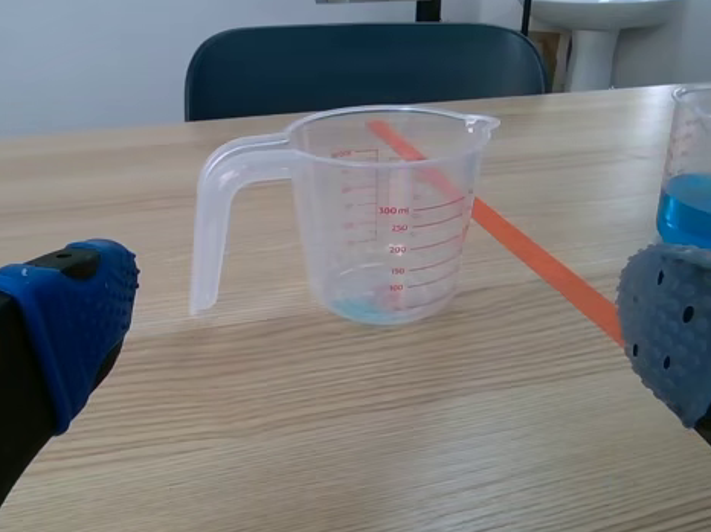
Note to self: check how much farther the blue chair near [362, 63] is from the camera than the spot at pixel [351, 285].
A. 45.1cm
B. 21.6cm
A.

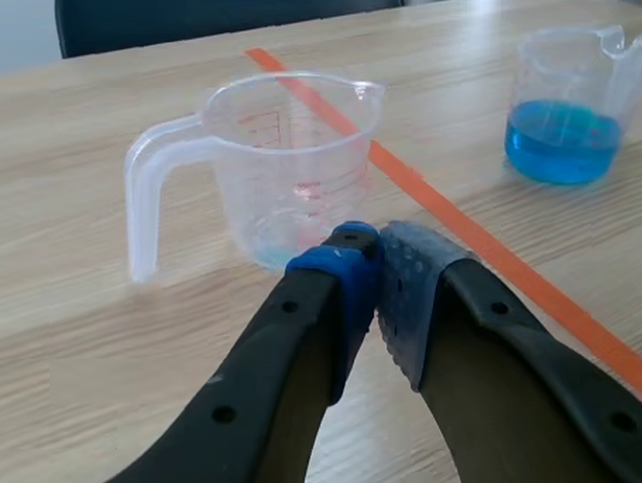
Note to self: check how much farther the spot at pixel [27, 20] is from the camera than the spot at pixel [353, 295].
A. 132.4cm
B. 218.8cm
A.

